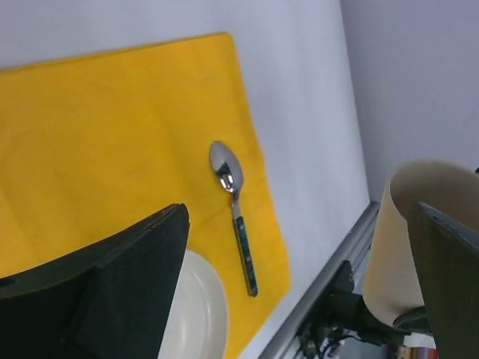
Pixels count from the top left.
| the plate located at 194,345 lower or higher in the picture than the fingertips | lower |
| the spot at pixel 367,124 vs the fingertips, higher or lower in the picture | higher |
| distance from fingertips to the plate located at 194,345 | 333 millimeters |
